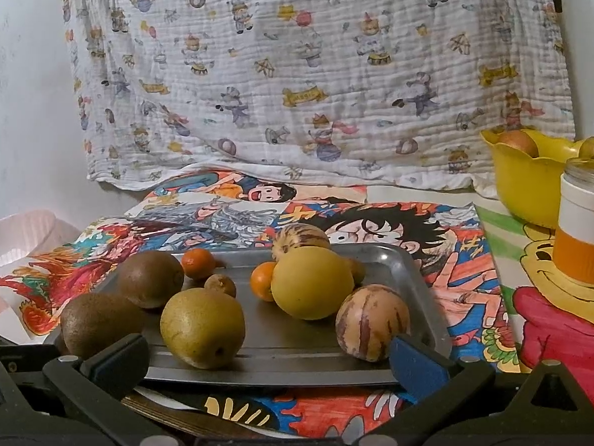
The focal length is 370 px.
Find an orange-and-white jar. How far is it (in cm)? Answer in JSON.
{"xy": [590, 219], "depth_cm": 23.8}
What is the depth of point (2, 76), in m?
0.887
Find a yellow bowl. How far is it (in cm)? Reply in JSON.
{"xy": [529, 188], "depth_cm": 35.2}
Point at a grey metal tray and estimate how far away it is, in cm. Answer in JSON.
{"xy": [285, 352], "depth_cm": 25.3}
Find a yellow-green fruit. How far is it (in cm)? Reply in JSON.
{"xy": [310, 285], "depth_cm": 26.8}
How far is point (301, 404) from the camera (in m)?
0.209
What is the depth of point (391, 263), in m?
0.353
